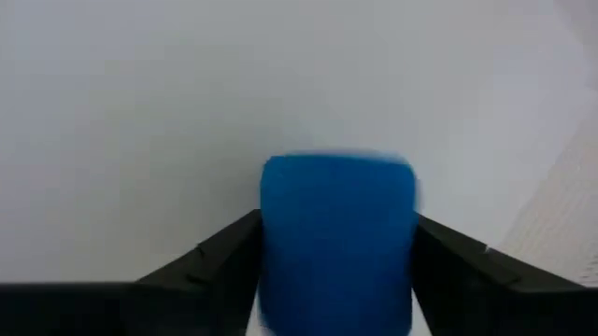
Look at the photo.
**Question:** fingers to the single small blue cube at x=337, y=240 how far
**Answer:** about 2.7 centimeters

